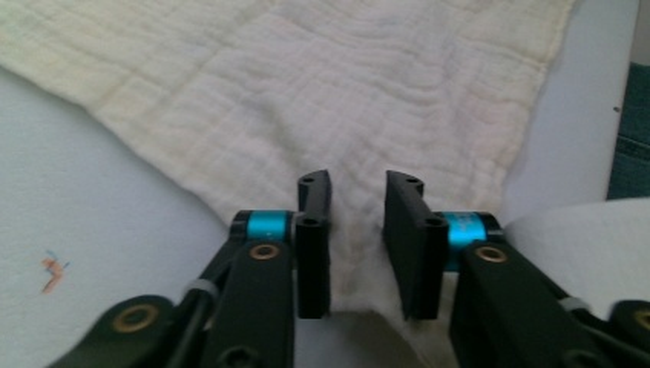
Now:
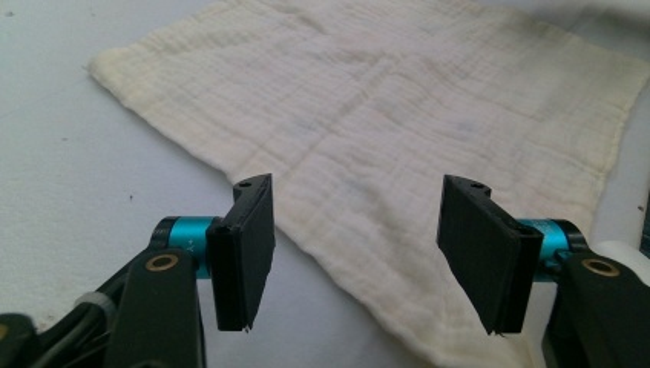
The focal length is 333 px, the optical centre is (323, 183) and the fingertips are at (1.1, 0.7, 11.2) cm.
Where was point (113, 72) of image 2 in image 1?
out of view
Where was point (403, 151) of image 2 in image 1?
[312, 60]
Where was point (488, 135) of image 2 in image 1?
[415, 26]
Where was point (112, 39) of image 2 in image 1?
out of view
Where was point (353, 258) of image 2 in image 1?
[244, 189]
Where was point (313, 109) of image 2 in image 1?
[203, 20]
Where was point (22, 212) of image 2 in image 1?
out of view
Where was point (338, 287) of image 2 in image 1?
[227, 226]
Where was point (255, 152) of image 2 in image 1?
[126, 78]
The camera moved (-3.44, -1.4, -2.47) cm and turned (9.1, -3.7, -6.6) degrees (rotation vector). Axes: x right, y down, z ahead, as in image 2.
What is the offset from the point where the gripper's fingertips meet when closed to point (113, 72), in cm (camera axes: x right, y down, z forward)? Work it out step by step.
Same point in image 1: out of view, so can't triangulate
Depth ≈ 21.4 cm
Right of the camera = (x − centre x) × depth / focal length = (113 − 323) × 21.4 / 333 = -13.5 cm
Down from the camera = (y − centre y) × depth / focal length = (72 − 183) × 21.4 / 333 = -7.1 cm
Offset = (right, down, depth) − fingertips = (-13.5, -7.1, 21.4) − (1.1, 0.7, 11.2) = (-14.6, -7.8, 10.2) cm
Is that point where the fingertips would close? no
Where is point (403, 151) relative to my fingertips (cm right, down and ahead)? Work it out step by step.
Same point in image 1: (312, 60)
Lens distortion: small
Corrected for the turn = (312, 60) rotated by (-9.1, 3.7, 6.6) degrees = (344, 118)
Disparity in x = 344 − 403 = -59 px
Pixels from centre = 344 − 323 = 21 px
Depth = (focal length × move right − pixels from centre × move ahead) / disparity = (333 × (-3.44) − 21 × (-2.47)) / (-59) = (-1145.52 − (-51.87)) / (-59) = -1093.65 / (-59) = 18.5 cm
Right of the camera = (x − centre x) × depth / focal length = (403 − 323) × 18.5 / 333 = 4.4 cm
Down from the camera = (y − centre y) × depth / focal length = (151 − 183) × 18.5 / 333 = -1.8 cm
Offset = (right, down, depth) − fingertips = (4.4, -1.8, 18.5) − (1.1, 0.7, 11.2) = (3.3, -2.5, 7.3) cm
Is that point where the fingertips would close? no
